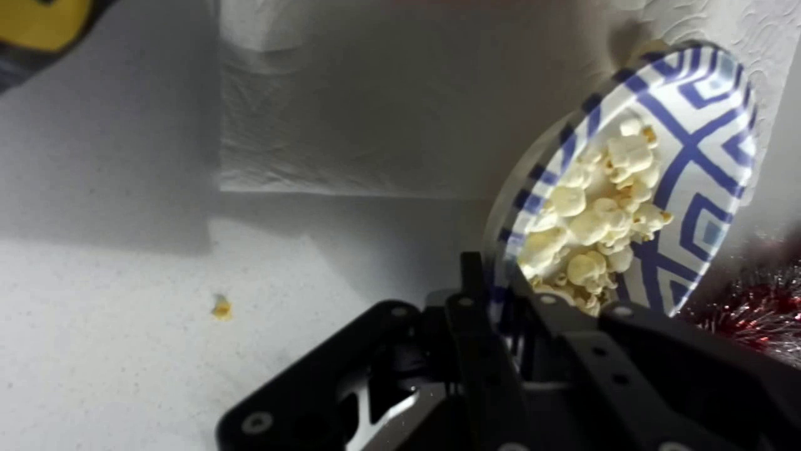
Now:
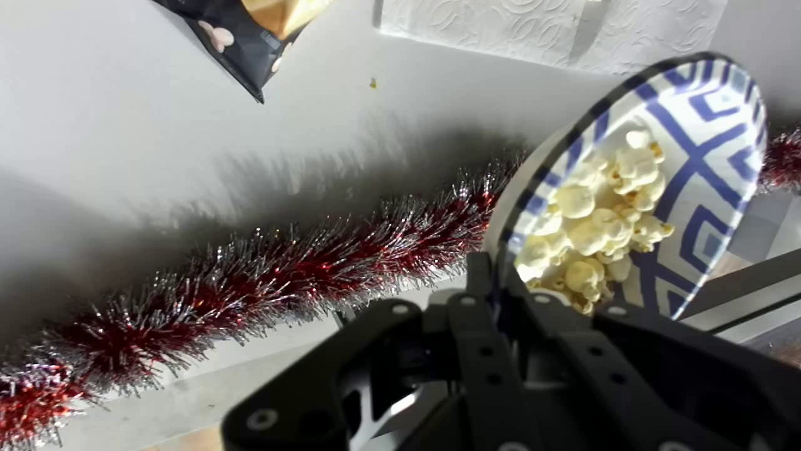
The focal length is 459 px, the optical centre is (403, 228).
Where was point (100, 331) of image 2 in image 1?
out of view
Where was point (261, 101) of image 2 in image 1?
out of view
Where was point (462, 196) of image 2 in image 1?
out of view
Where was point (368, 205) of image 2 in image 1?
out of view
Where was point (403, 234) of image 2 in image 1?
out of view
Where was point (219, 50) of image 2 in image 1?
out of view
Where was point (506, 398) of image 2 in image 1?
on the gripper
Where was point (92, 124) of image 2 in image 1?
out of view
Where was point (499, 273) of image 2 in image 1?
on the gripper
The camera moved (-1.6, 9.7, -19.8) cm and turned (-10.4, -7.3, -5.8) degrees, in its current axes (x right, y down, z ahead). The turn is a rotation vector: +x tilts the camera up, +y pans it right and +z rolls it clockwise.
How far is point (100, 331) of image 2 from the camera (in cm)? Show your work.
Same point in image 1: out of view, so can't triangulate
Estimated depth: about 31.8 cm
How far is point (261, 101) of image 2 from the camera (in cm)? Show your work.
Same point in image 1: out of view, so can't triangulate
Estimated depth: about 30.1 cm
